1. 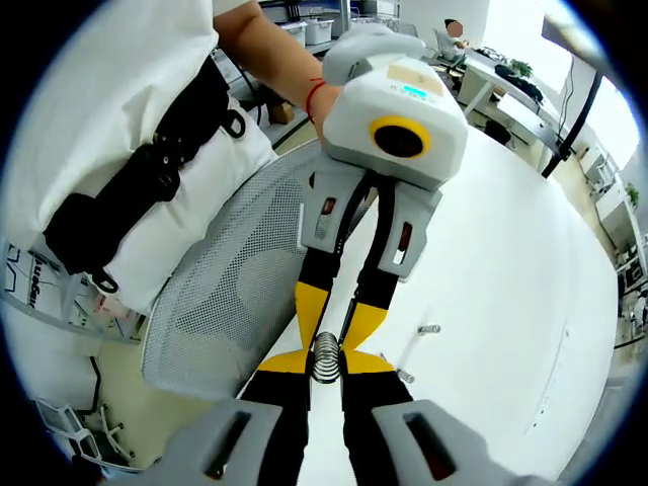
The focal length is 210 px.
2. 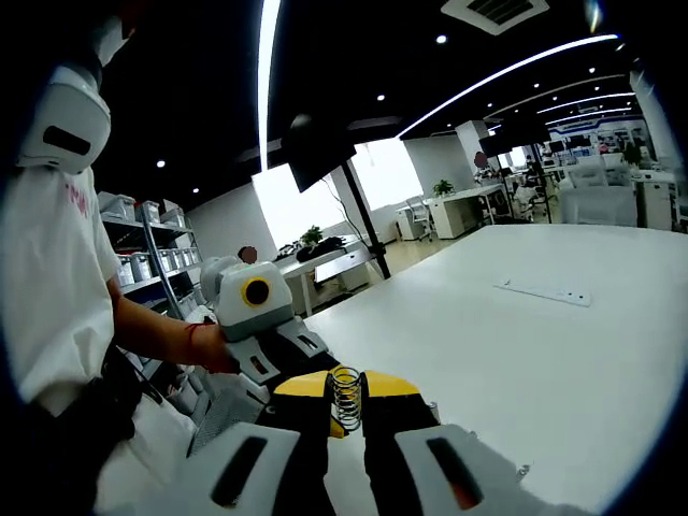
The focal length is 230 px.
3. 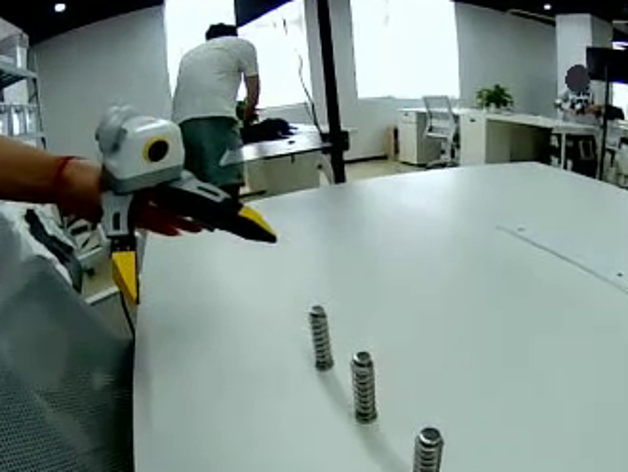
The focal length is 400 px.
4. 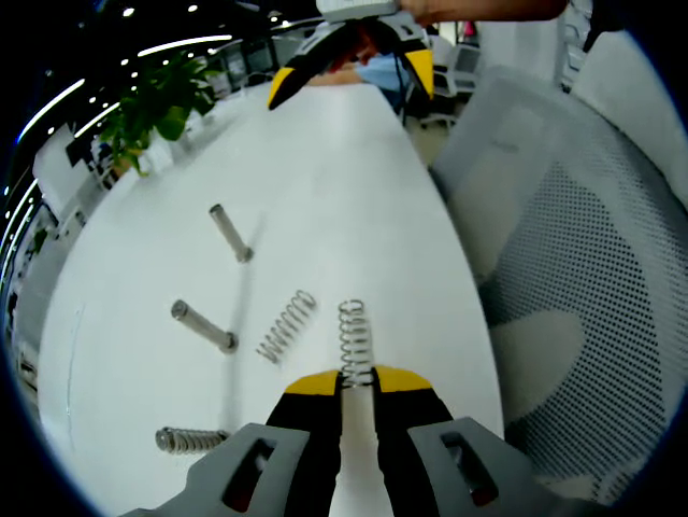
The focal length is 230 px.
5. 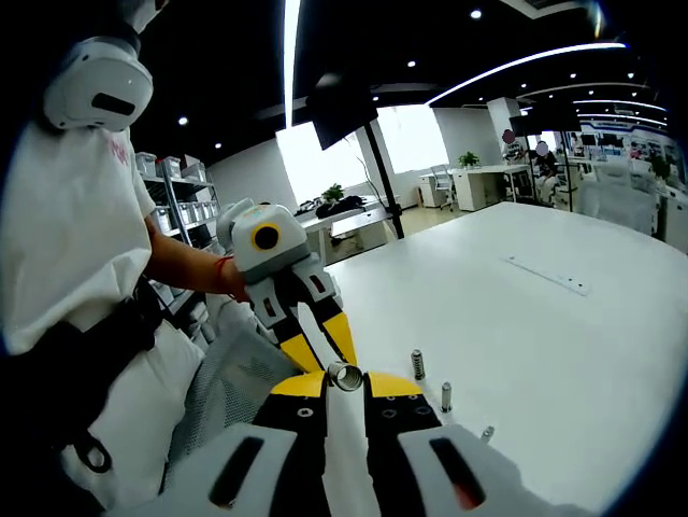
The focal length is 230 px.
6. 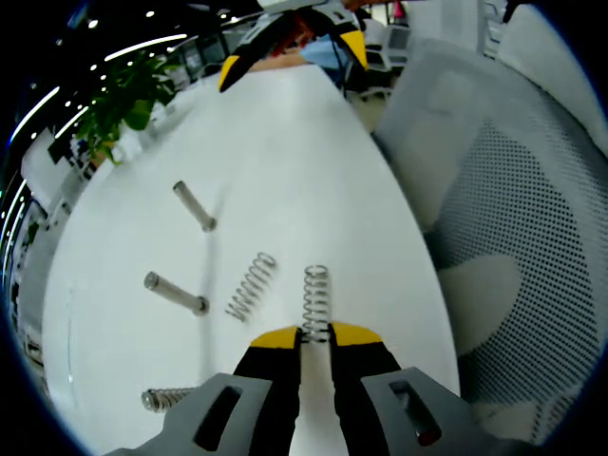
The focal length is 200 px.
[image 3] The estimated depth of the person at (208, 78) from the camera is 210.2 cm.
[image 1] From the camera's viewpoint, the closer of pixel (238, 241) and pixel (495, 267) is pixel (238, 241).
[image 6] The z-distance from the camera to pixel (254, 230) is 17.2 cm.
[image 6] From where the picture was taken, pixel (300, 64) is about 59.7 cm away.
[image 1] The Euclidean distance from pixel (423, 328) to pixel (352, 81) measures 30.5 cm.
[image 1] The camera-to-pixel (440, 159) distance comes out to 8.1 cm.
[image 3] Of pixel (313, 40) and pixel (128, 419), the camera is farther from pixel (313, 40).
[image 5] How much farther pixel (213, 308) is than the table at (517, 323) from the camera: 60.3 cm.
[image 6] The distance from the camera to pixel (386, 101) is 184.9 cm.
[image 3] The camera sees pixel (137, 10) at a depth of 388.5 cm.
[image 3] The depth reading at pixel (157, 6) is 393.1 cm.
